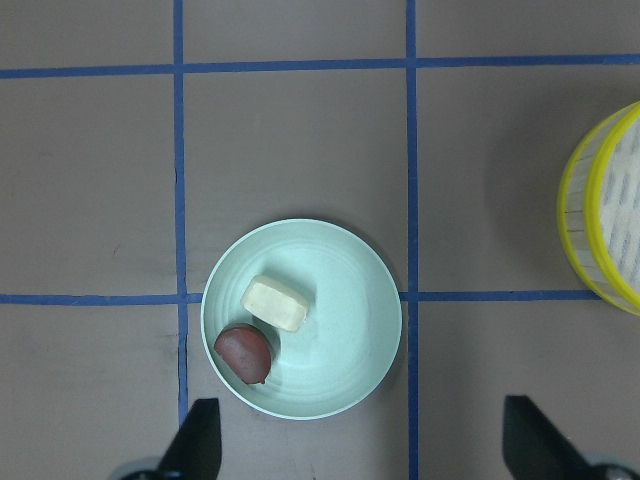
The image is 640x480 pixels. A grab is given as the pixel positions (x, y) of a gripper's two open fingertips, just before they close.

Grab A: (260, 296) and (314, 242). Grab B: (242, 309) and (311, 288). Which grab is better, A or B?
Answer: B

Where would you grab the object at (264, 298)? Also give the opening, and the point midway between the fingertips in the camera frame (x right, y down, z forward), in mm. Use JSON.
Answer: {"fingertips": [[263, 325], [293, 275]], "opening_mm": 59, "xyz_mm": [-47, 62, 469]}

